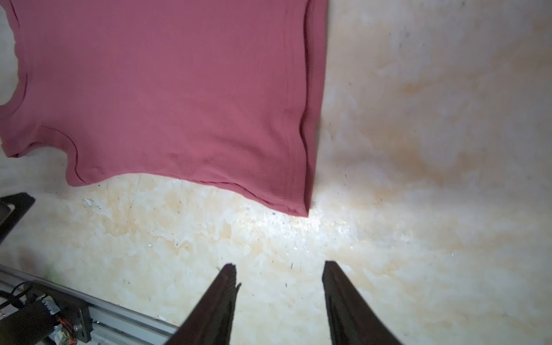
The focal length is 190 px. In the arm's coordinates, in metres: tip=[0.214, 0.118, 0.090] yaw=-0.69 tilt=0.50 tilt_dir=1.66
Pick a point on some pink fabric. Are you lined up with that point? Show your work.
Pink fabric: pixel (179, 89)
Going straight down, the gripper lands at: (310, 218)
Gap right in the image ≈ -0.131 m
Gap up in the image ≈ 0.111 m
Image right, in the arm's axes = (cos(yaw), sin(yaw)) = (cos(-0.69), sin(-0.69)) = (0.771, -0.637)
Image up, in the arm's axes = (-sin(yaw), cos(yaw)) = (0.637, 0.771)
Move = gap right * image right + gap up * image up = -0.131 * (0.771, -0.637) + 0.111 * (0.637, 0.771) = (-0.030, 0.169) m
New position = tip + move = (0.214, 0.118) + (-0.030, 0.169) = (0.184, 0.287) m
Distance to move = sqrt((-0.030)^2 + 0.169^2) = 0.172 m
Lined up (within 0.02 m)? 0.172 >= 0.02, so no
